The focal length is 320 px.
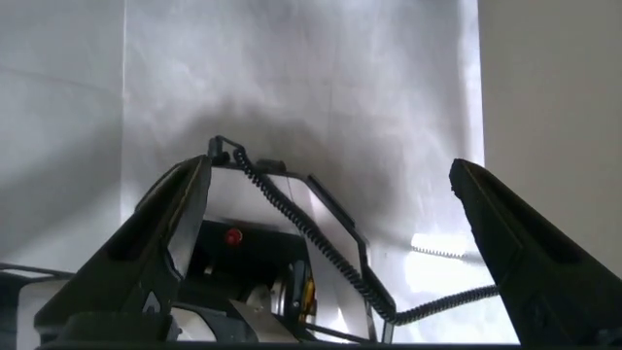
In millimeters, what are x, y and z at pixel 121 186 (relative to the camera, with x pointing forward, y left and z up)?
(850, 507, -32)

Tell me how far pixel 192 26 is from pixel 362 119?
0.447 m

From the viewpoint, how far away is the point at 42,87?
25.39 inches

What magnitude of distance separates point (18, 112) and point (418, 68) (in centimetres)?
79.6

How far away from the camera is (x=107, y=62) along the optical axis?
0.763m

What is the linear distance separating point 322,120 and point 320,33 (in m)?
0.183

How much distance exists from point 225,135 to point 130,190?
0.323 meters

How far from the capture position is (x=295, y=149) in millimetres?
733

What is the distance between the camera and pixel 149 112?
0.798 meters

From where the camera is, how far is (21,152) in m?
0.616

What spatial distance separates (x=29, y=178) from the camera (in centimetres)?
63.7

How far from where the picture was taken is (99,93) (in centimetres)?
75.4

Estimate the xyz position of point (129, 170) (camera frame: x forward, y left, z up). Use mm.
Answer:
(842, 481, 10)

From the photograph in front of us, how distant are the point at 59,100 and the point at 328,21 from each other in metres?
0.598

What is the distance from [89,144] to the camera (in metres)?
0.741

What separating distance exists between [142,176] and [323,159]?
488mm

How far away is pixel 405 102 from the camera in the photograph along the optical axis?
26.39 inches

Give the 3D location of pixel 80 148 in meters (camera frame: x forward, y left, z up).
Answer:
(0.722, 0.528, 0.060)
